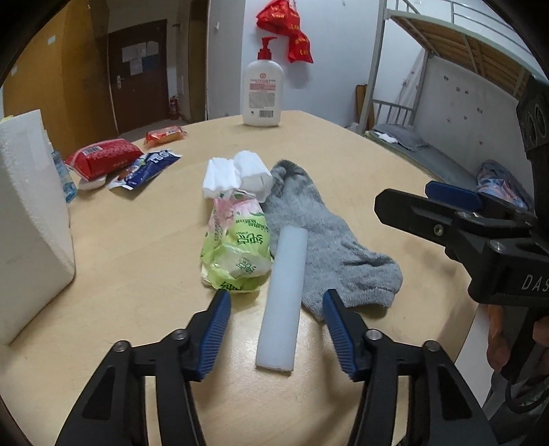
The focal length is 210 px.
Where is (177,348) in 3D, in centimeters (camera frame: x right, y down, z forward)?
(-3.7, 4.2, 6.6)

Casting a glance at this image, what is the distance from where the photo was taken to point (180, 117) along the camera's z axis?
2.949m

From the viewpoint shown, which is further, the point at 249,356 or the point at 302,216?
the point at 302,216

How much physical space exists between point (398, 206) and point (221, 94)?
196.4 cm

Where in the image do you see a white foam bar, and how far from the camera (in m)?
(284,295), 0.131 m

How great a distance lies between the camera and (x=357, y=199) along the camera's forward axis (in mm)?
234

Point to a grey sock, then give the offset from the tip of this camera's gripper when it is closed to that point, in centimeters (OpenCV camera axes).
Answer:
(329,240), offset (4.7, -3.4, 4.8)

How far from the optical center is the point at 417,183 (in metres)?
0.293

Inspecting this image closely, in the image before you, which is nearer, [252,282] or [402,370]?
[402,370]

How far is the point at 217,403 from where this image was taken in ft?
0.295

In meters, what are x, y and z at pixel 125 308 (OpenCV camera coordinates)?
(-0.112, 0.052, 0.122)

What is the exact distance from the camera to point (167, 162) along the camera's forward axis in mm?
261

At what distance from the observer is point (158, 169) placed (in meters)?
0.245

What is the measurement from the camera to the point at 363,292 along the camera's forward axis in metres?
0.134

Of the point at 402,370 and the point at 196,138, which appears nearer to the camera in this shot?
the point at 402,370

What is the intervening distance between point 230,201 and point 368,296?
0.126 meters

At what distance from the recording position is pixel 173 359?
2.37 inches

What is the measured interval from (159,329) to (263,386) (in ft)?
0.252

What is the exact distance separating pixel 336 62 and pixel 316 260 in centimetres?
216.2

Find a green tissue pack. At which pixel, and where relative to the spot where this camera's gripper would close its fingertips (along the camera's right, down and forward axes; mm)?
(238, 250), offset (-23, -27, 5)
